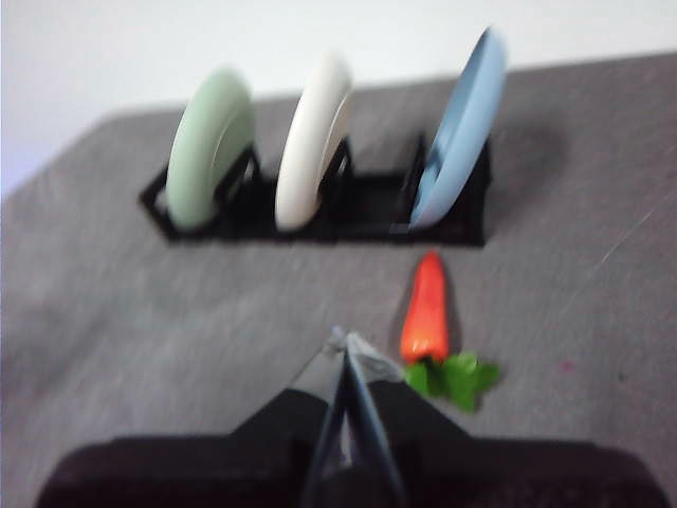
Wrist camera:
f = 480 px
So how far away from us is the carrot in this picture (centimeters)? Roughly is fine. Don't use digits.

forty centimetres

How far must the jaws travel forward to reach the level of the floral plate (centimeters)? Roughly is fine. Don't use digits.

no floral plate in this image

